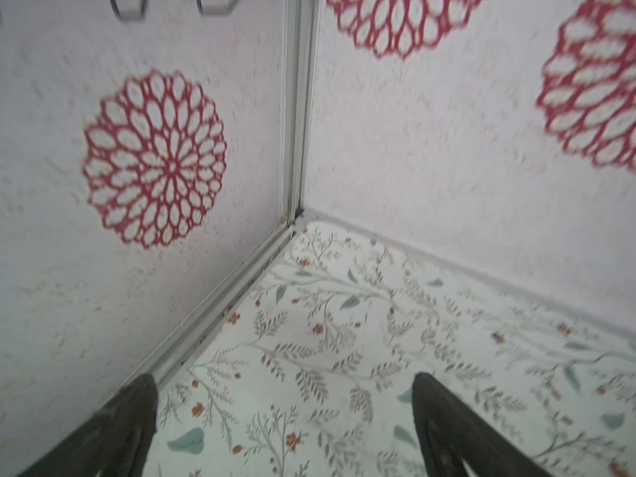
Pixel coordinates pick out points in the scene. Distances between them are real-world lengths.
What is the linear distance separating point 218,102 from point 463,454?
1.082ft

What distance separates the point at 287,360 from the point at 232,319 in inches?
3.32

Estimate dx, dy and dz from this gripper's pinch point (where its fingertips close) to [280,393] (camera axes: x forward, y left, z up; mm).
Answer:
(175, 31, -96)

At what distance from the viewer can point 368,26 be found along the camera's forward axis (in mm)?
349

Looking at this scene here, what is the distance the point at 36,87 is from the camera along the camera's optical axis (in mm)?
156

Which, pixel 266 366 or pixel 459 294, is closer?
pixel 266 366

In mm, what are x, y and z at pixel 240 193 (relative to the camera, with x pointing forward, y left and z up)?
(379, 115, 61)

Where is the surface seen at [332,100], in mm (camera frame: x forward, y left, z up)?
(418, -19, 200)

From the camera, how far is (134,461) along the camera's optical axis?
0.075 meters

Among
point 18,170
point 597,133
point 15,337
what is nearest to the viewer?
point 18,170

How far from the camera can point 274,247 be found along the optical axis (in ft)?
1.451

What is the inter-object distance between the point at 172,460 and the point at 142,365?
12.9 cm

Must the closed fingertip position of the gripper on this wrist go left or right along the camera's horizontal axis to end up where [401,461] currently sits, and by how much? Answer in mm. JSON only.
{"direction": "right", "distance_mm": 81}

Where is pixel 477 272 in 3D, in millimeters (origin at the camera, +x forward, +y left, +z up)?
(415, -231, -47)

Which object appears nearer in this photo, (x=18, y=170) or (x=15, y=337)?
(x=18, y=170)

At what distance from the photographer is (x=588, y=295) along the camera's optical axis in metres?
0.397

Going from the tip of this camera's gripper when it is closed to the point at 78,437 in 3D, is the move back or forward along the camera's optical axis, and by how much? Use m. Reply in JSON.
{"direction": "back", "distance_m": 0.038}

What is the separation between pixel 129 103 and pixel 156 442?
0.914 feet

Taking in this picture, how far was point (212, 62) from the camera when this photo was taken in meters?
0.268

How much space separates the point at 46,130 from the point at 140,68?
0.277 ft

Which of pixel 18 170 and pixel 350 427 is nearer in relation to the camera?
pixel 18 170

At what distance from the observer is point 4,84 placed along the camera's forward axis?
143 millimetres

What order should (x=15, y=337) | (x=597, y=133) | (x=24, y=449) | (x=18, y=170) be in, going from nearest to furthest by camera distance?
(x=18, y=170) → (x=15, y=337) → (x=24, y=449) → (x=597, y=133)

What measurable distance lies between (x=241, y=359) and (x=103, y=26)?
298 millimetres

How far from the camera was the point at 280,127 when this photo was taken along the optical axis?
1.355 feet

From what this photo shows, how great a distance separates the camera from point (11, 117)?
0.150 m

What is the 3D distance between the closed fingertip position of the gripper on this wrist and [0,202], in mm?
222
